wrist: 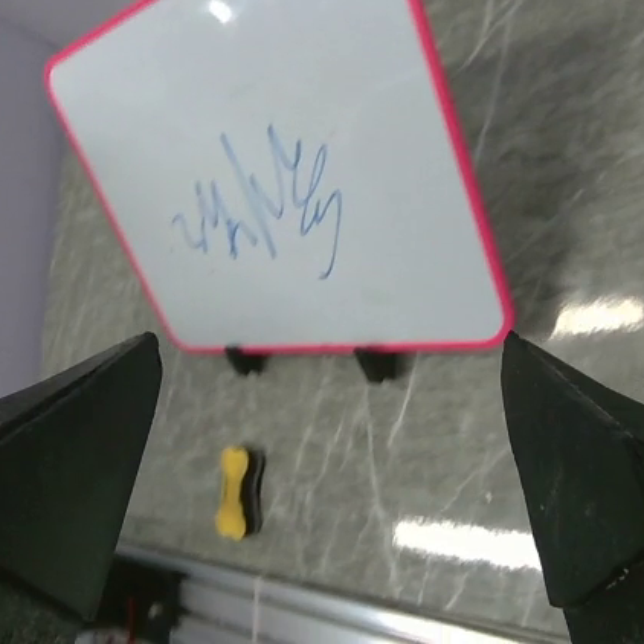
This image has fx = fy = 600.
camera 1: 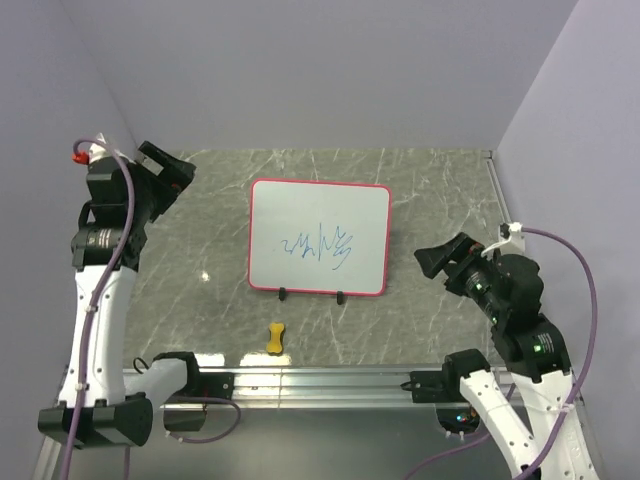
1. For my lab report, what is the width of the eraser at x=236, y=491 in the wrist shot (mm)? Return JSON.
{"answer_mm": 33}
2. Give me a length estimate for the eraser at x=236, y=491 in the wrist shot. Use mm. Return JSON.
{"answer_mm": 76}
